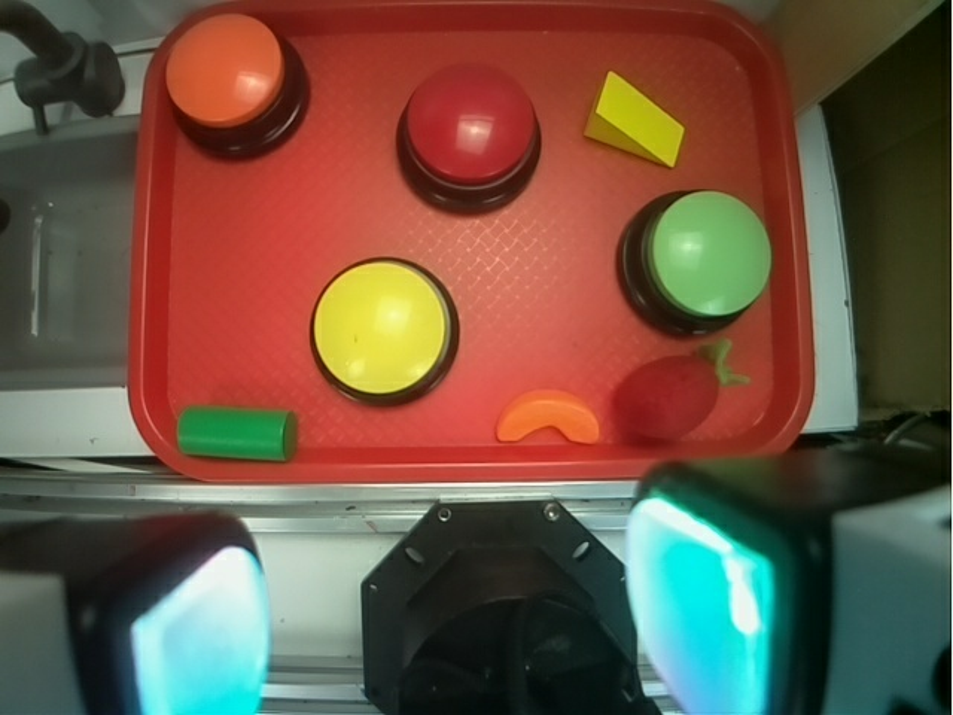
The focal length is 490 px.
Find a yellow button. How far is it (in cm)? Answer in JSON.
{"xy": [381, 335], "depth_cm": 26.1}
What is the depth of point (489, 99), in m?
0.266
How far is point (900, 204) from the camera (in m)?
0.278
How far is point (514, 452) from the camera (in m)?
0.288
